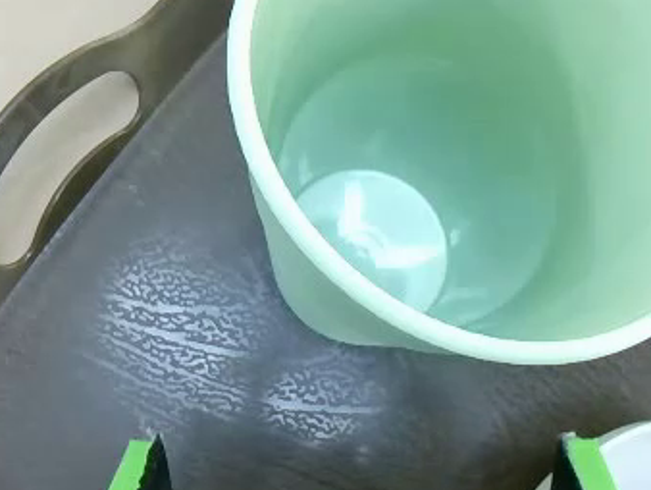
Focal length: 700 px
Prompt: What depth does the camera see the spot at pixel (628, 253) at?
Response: 134 millimeters

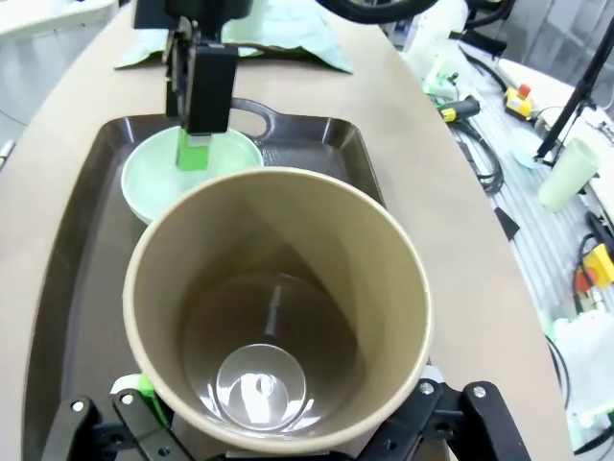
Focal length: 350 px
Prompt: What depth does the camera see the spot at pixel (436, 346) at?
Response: 264 millimeters

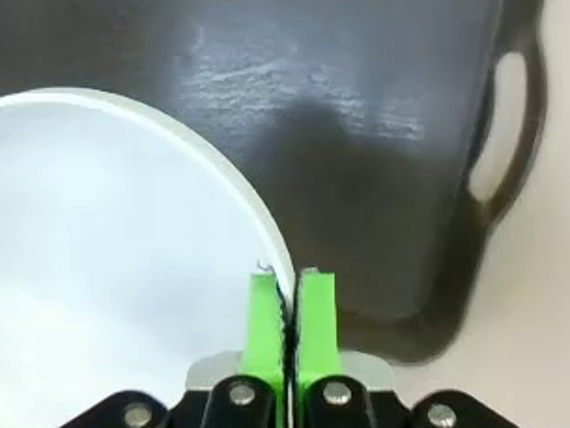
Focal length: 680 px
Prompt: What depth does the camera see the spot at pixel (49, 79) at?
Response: 408 millimeters

